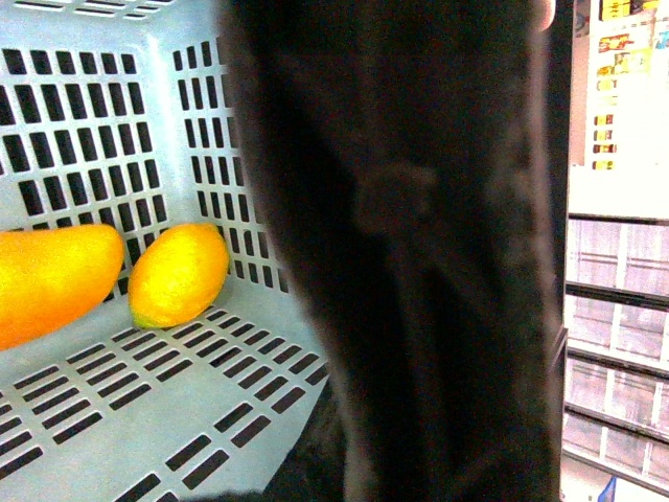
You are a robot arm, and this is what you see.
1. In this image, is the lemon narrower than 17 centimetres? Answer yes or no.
Yes.
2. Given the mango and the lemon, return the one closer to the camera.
The mango.
